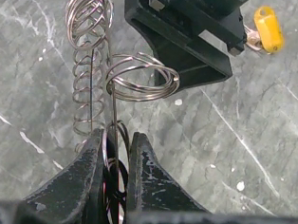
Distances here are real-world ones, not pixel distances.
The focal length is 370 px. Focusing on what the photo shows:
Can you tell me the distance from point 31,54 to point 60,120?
0.082m

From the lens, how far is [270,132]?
348 millimetres

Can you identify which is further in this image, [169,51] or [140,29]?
[169,51]

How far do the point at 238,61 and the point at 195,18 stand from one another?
0.142m

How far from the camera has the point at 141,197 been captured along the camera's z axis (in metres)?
0.084

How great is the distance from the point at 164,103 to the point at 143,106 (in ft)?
0.066

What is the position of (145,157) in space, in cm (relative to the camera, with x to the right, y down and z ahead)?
(-0.1, 1.4, 11.6)

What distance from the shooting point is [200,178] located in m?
0.326

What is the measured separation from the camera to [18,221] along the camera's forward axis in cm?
3.6

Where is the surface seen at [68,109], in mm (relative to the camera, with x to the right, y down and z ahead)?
(-75, -2, 348)

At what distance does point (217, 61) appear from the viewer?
28.0cm

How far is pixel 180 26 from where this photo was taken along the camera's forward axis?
0.252 m

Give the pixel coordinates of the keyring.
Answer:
[113,76]

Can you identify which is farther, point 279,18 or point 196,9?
point 279,18

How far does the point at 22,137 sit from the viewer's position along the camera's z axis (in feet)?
1.092

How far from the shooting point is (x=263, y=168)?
33.3cm

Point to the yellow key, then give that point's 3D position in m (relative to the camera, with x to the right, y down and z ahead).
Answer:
[269,27], at (0.122, -0.085, 0.376)

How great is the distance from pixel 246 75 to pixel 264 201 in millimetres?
125

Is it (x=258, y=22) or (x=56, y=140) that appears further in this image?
(x=258, y=22)
